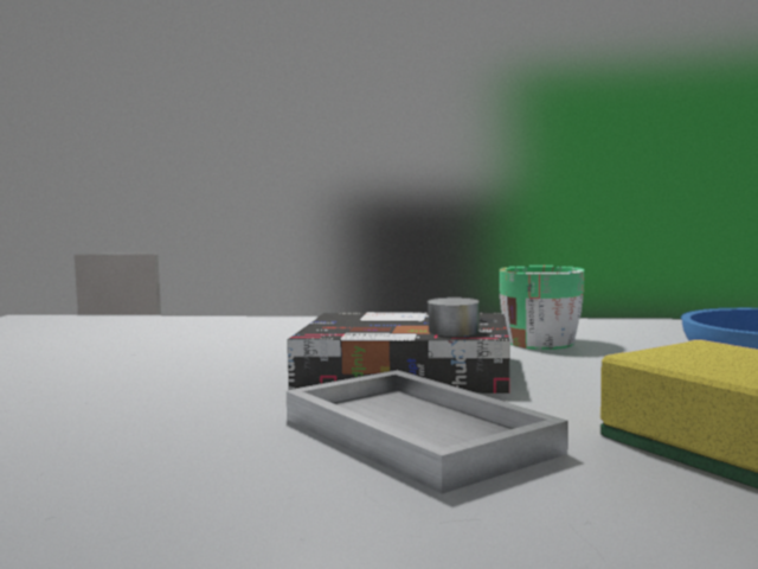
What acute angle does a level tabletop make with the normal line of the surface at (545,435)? 0°
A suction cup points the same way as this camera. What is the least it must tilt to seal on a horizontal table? 84°
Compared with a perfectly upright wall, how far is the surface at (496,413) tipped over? 0°
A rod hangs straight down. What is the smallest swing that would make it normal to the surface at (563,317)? 82°
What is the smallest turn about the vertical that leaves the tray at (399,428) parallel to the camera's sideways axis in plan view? 55°
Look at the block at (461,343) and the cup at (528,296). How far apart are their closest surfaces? 2.8 centimetres
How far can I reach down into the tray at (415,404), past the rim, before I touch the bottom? 0.9 centimetres
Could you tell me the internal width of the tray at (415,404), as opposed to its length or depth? 5.8 centimetres
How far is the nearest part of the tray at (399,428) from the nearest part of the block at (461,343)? 1.0 centimetres
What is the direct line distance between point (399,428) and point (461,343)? 9.3 centimetres
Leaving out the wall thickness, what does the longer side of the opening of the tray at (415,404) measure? 10.9 centimetres
